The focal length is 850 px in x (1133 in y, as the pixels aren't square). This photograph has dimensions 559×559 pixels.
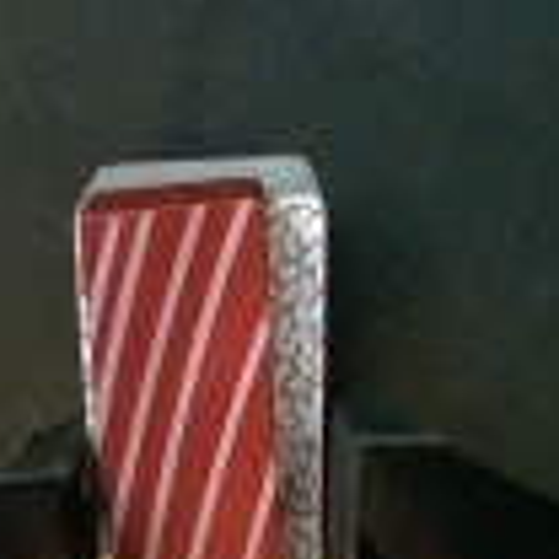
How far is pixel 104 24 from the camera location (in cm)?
18.1

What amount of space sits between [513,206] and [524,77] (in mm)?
19

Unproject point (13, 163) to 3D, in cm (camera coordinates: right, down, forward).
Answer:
(-6.1, -2.0, 18.9)

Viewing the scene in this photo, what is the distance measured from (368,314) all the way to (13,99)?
8.7 cm

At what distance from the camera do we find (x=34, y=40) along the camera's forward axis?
0.602ft

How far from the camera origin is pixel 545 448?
0.611ft

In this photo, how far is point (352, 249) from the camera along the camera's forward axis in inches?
7.23

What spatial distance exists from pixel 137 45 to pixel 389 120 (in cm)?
5.4

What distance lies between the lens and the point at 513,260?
0.18m

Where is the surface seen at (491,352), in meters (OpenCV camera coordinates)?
(0.044, 0.012, 0.184)

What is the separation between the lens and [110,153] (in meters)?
0.19

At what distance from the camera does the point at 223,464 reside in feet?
0.40

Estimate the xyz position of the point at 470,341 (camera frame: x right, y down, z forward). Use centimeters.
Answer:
(3.9, 1.0, 18.4)

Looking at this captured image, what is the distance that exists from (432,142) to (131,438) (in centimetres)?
8.6

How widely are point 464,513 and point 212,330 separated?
3.9 centimetres

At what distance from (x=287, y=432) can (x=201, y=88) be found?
0.241 feet

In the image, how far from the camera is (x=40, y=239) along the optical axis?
0.628 ft

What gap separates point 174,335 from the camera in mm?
119
